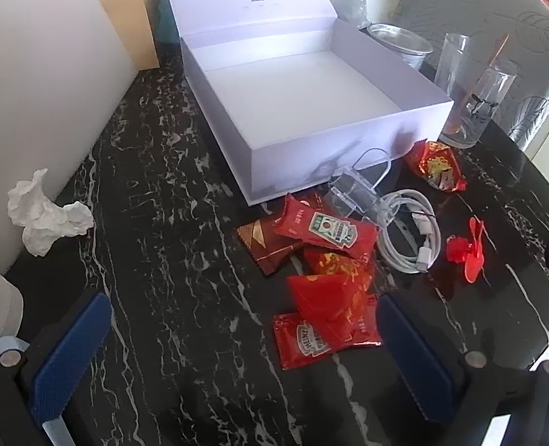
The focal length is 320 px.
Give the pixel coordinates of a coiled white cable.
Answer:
(408, 235)

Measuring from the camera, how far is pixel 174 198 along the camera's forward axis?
25.2 centimetres

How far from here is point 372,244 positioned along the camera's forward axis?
0.726ft

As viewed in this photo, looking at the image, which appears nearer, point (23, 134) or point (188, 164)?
point (23, 134)

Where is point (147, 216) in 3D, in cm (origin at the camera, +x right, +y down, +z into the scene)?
(-10.1, -0.4, 24.0)

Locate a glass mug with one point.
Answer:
(475, 91)

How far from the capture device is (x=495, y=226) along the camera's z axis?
255 mm

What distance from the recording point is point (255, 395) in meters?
0.173

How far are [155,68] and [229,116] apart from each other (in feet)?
0.780

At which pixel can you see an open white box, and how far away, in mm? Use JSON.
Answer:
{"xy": [359, 132], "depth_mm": 238}

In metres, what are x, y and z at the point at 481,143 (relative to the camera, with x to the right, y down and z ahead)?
(0.260, -0.091, 0.325)

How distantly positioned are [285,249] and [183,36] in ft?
0.907

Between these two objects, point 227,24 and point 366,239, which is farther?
point 227,24

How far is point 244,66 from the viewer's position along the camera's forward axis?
1.216 ft

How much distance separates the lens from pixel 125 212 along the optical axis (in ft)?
0.791

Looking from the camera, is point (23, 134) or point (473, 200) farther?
point (473, 200)

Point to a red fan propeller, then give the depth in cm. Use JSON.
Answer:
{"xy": [470, 251], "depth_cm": 20.8}

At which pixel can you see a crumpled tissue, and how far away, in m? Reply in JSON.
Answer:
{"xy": [47, 215], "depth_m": 0.199}

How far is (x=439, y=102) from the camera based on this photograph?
0.282 m

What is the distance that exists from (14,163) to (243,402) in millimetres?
242

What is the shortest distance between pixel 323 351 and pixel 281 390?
0.115 feet

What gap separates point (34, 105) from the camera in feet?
0.645

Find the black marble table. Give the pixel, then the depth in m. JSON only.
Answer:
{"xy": [163, 235], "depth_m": 0.232}
